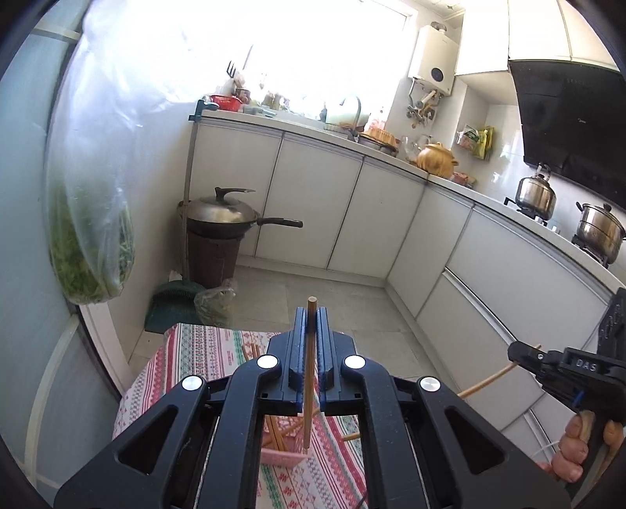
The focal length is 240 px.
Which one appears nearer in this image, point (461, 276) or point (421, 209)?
point (461, 276)

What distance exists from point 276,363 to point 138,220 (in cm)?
73.2

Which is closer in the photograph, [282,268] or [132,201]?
[132,201]

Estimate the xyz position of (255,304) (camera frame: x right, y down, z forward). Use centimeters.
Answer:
(-25.9, 21.6, 105.5)

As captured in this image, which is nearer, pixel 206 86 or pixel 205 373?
pixel 205 373

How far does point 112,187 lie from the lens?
0.13 m

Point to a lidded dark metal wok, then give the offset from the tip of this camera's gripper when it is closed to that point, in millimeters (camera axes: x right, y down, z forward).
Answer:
(223, 213), offset (-327, -189, 703)

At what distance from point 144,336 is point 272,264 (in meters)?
0.76

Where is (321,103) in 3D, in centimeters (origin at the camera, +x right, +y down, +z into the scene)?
(5.7, -103.7, 141.5)

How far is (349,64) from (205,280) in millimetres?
1656

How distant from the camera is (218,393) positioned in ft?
0.22

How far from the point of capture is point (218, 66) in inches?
32.48

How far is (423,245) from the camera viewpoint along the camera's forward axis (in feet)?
3.82

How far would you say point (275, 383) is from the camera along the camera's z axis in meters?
0.07

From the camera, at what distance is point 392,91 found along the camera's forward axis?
138.2cm

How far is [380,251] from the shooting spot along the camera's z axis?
1345 millimetres

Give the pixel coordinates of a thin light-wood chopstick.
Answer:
(310,376)

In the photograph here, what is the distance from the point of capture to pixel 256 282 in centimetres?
119.3

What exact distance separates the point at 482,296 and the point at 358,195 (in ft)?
2.45

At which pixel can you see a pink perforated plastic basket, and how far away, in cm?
(283,454), 24.4 cm
